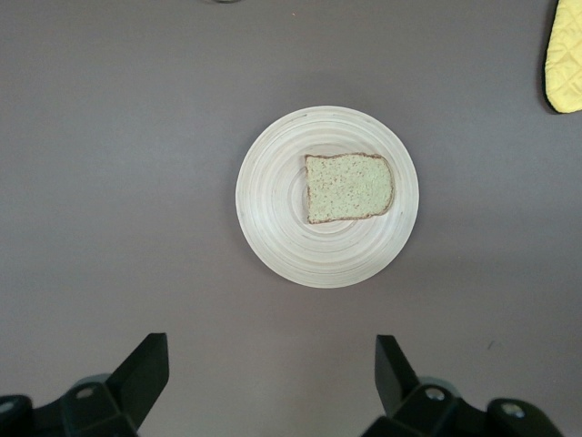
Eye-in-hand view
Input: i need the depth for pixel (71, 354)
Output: 66.9 centimetres from the camera.
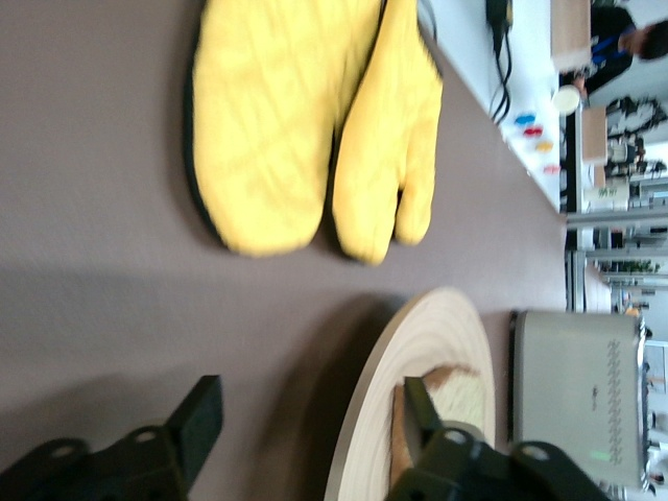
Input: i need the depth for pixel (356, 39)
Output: 27.3 centimetres from the camera.
